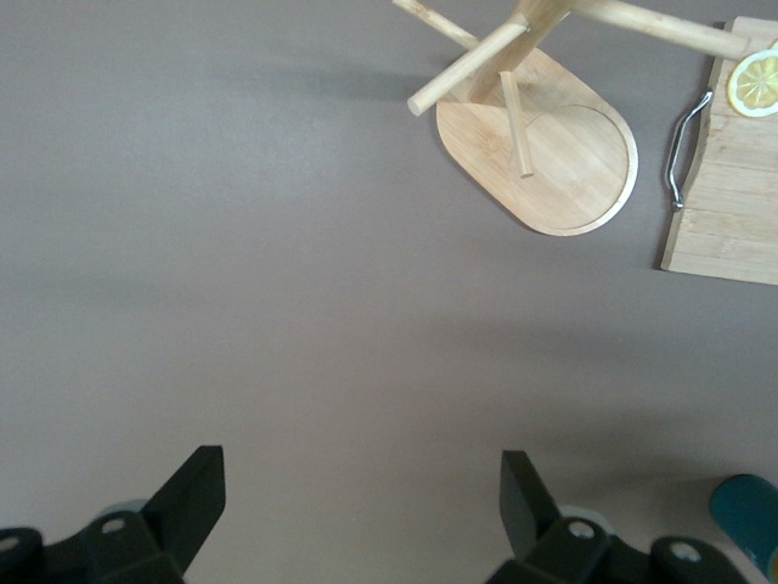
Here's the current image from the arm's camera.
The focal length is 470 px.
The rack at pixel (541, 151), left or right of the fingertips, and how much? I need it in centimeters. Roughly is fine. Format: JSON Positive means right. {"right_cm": 16}
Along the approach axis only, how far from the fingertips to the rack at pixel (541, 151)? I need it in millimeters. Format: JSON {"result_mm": 324}
